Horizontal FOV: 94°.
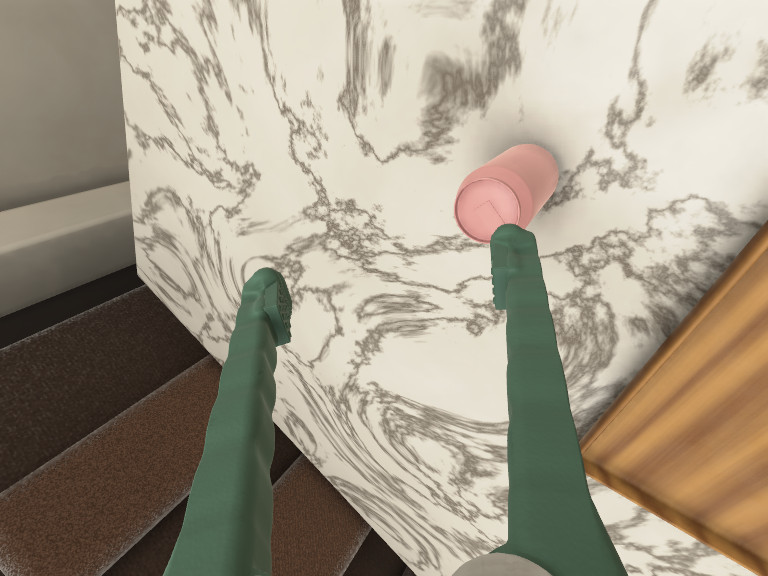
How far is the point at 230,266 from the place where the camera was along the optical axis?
2.526 ft

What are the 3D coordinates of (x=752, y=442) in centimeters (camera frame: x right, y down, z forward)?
(36.1, 15.2, 35.2)

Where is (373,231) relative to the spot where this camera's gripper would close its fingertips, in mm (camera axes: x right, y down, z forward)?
(-16, -70, 329)

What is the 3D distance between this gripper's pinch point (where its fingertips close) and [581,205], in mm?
262

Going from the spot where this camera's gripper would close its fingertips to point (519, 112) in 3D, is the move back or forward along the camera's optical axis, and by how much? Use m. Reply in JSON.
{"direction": "forward", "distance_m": 0.162}

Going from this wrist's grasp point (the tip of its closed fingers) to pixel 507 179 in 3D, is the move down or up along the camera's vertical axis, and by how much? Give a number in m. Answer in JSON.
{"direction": "up", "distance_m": 0.069}

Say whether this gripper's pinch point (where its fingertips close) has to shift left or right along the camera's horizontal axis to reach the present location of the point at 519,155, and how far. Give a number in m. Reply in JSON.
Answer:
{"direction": "right", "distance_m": 0.110}

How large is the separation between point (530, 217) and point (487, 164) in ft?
0.174

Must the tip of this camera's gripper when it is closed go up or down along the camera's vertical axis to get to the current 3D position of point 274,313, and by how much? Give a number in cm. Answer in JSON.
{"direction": "down", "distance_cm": 1.9}

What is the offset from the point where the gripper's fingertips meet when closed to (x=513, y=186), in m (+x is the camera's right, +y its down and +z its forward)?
(0.092, -0.064, 0.085)

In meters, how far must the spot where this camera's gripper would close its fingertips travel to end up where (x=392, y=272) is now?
0.345

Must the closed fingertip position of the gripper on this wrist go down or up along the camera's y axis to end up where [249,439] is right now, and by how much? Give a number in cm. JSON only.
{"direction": "down", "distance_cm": 4.4}

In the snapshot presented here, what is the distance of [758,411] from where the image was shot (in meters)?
0.336

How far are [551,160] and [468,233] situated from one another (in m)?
0.109

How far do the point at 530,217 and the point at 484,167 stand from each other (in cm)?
5.1

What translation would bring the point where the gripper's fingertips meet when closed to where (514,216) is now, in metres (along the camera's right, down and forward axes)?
(0.095, -0.044, 0.091)

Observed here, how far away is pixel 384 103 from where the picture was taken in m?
0.405

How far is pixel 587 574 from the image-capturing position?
0.046 m

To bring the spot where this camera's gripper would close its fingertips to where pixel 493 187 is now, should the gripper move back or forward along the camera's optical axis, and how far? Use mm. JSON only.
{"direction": "forward", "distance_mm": 90}

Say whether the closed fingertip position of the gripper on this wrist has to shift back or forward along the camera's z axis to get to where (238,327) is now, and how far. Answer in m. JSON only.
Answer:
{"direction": "back", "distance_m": 0.041}
